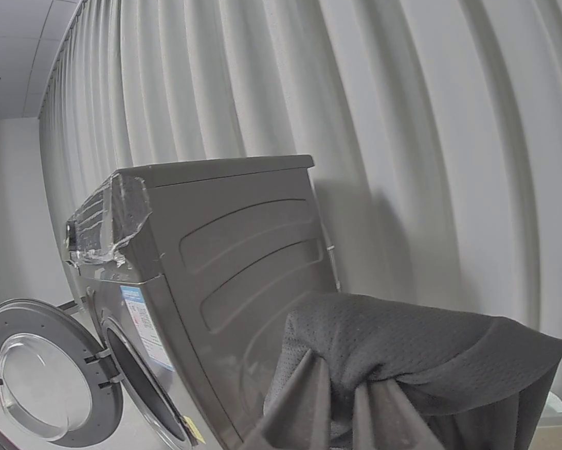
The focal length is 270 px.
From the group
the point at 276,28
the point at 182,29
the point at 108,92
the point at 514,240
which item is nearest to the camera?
the point at 514,240

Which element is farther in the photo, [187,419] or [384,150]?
[384,150]

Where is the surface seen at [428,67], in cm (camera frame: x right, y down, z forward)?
(35.2, -39.4, 52.9)

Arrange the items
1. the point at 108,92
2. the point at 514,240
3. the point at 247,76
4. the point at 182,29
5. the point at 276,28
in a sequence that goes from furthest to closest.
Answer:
the point at 108,92 → the point at 182,29 → the point at 247,76 → the point at 276,28 → the point at 514,240

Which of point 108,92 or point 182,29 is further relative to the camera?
point 108,92

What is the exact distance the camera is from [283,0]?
63.9 centimetres

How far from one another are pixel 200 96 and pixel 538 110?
1050 mm

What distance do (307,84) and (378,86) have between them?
0.21 metres

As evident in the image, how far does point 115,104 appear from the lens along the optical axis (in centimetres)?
134.7

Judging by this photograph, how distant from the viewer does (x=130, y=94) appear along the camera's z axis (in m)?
1.25

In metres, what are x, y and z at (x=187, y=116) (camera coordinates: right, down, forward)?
(-0.388, -0.429, 1.029)

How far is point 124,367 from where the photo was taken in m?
0.62

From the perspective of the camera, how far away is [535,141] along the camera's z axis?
1.338 ft

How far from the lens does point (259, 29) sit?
76.4 centimetres

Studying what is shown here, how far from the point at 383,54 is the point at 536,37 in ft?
1.18

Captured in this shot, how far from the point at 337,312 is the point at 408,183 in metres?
0.58

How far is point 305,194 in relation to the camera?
1.808 feet

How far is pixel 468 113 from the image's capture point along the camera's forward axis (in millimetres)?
475

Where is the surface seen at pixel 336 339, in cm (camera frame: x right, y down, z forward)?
(1.6, 3.6, 8.0)

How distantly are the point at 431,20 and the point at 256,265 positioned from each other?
0.67m

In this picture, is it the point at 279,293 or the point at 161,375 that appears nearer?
the point at 161,375

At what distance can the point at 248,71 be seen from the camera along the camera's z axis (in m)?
0.79

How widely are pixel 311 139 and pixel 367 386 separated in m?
0.69
